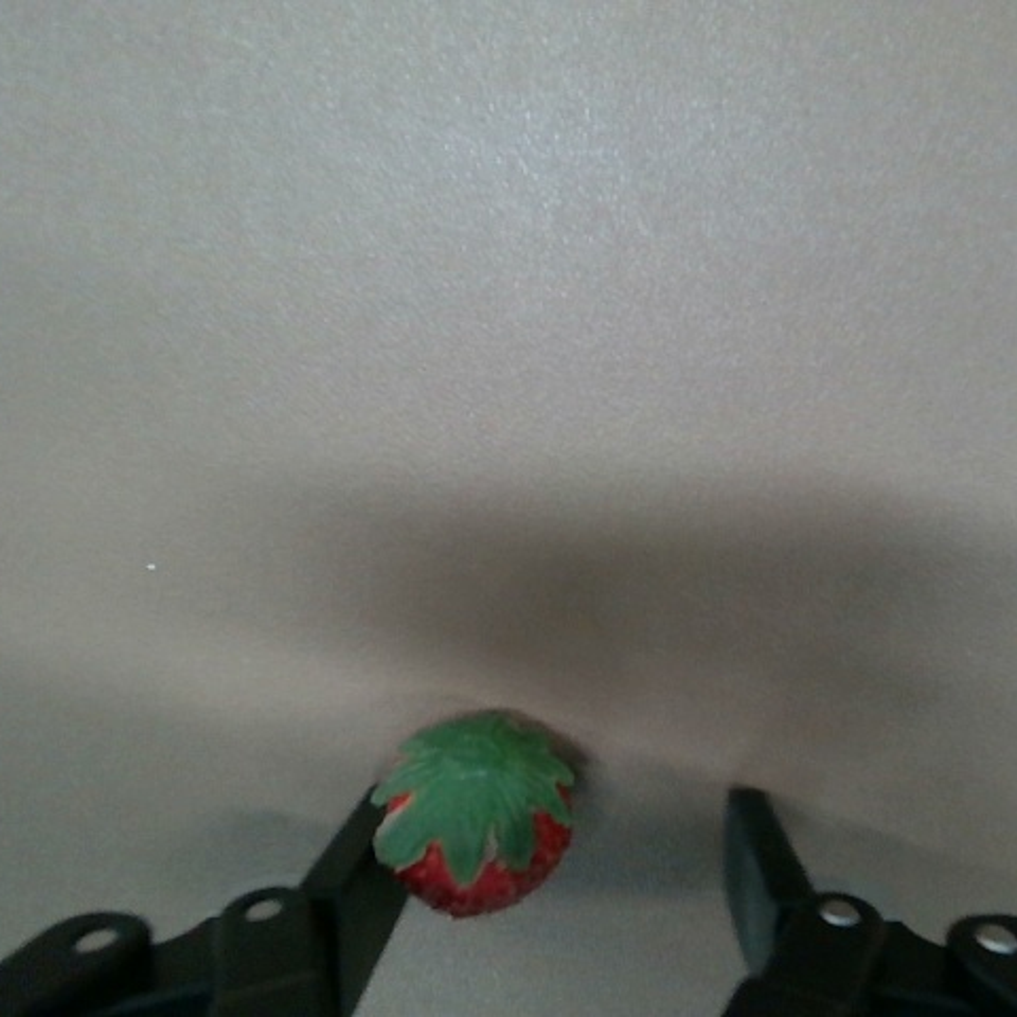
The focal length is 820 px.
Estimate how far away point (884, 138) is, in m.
0.128
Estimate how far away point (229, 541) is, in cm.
14.2
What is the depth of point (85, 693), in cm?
14.8
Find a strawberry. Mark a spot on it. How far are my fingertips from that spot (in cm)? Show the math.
Where the fingertips would meet: at (567, 828), depth ~ 16.4 cm
Strawberry: at (477, 842), depth ~ 12.4 cm
Ahead = object depth - fingertip depth = 12.4 - 16.4 = -4.0 cm
Right of the fingertips ~ -1.1 cm
Down from the fingertips ~ -1.3 cm
Straight-line distance = sqrt(ahead**2 + right**2 + down**2) = sqrt((-4.0)**2 + (-1.1)**2 + (-1.3)**2) = 4.3 cm
